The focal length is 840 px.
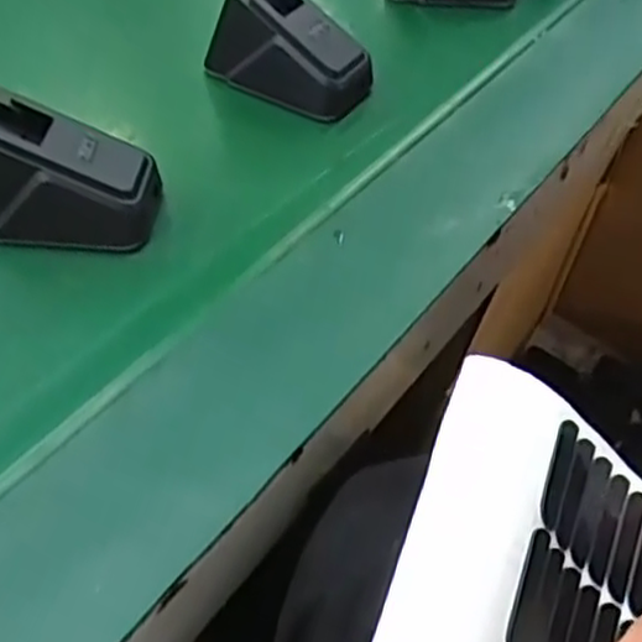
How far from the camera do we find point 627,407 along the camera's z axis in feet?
3.152

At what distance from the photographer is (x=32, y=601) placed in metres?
0.209

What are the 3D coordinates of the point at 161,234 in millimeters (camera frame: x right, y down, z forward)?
(-58, -32, 308)

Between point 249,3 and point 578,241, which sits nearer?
point 249,3

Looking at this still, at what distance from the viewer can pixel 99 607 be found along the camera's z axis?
0.694ft

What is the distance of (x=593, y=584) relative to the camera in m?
0.242

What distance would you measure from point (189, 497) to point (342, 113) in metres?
0.194

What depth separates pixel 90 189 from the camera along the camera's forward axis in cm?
28.7

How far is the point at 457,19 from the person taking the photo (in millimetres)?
435

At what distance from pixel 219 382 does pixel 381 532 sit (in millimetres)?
69

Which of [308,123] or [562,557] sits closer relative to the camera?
[562,557]

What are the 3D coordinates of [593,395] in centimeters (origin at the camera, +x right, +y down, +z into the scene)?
(32.0, 8.7, 97.5)

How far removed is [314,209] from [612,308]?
2.263 ft

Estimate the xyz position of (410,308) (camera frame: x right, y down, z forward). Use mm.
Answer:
(30, -4, 286)

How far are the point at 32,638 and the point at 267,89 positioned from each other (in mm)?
242

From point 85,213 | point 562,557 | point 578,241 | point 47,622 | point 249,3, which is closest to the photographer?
point 47,622

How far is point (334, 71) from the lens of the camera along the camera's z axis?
0.351 metres

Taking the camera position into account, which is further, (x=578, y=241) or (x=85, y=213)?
(x=578, y=241)

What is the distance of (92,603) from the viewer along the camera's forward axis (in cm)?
21.2

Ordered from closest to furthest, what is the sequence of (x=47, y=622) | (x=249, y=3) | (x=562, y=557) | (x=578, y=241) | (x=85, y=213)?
(x=47, y=622)
(x=562, y=557)
(x=85, y=213)
(x=249, y=3)
(x=578, y=241)

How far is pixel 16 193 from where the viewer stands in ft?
0.944

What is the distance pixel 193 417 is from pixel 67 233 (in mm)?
89

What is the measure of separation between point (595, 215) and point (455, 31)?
43.2cm
